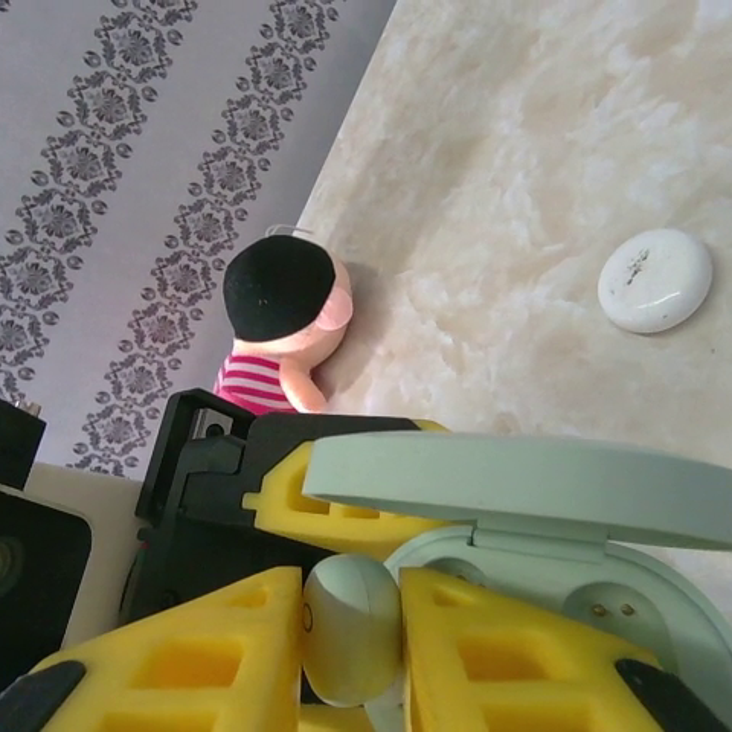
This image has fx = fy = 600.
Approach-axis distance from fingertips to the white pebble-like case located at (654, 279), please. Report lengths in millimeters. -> About 187 mm along the axis.
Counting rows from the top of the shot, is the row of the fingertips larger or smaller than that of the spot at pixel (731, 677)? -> The row number is smaller for the fingertips.
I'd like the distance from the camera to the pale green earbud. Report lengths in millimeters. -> It's roughly 84 mm from the lens.
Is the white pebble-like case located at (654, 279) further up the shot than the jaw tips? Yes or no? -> Yes.
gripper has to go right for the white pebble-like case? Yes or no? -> Yes.
